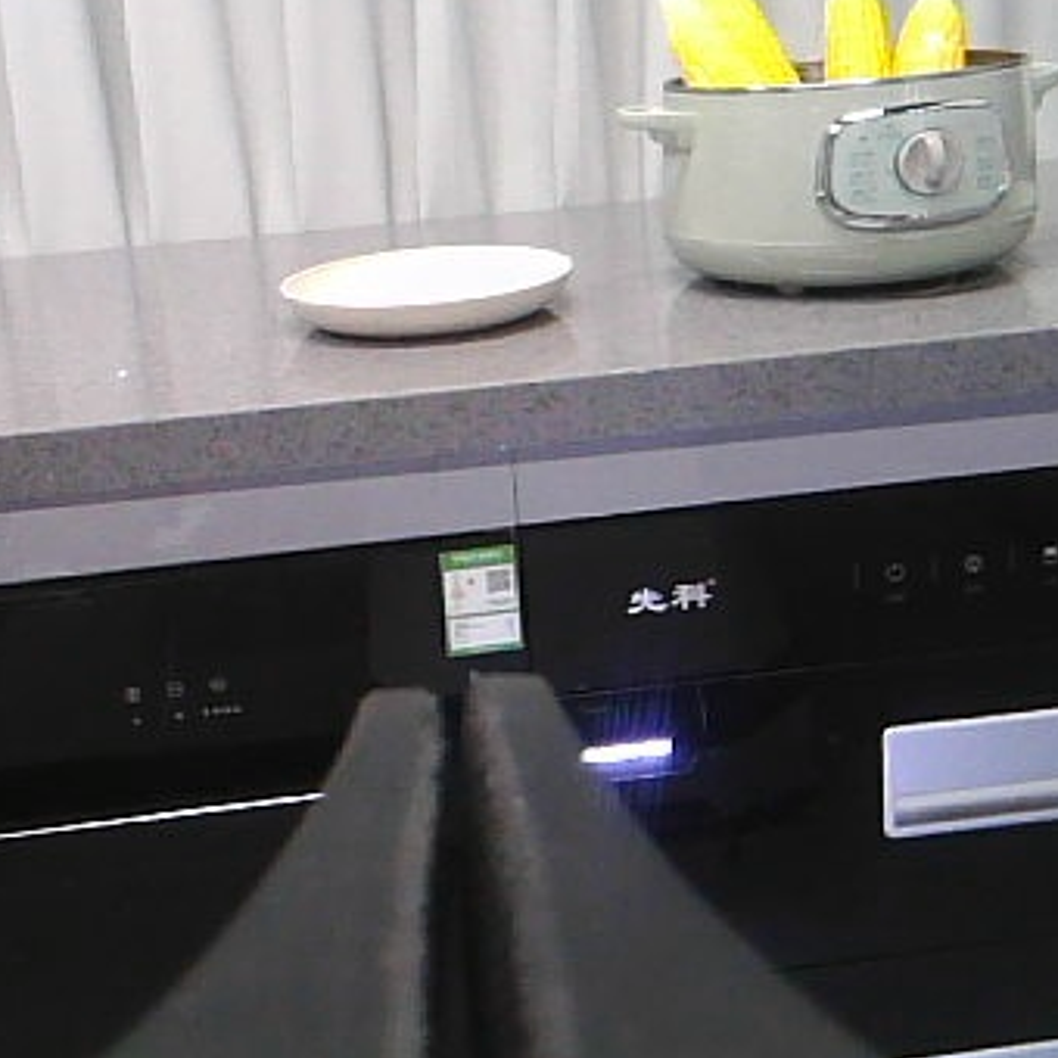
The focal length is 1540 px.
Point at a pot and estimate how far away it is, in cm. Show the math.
Pixel: (847, 182)
Edges: (666, 187), (1036, 158)
Size in pixels = √((1036 − 666)² + (187 − 158)²) = 371 px
Real size ≈ 23.9 cm
Distance = focal length × real size / size in pixels = 1540 × 23.9 / 371 = 99.2 cm
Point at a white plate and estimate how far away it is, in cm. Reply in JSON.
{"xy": [502, 290], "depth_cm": 95.4}
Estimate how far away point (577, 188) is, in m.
1.454
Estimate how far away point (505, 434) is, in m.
0.854
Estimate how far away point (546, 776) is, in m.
0.100
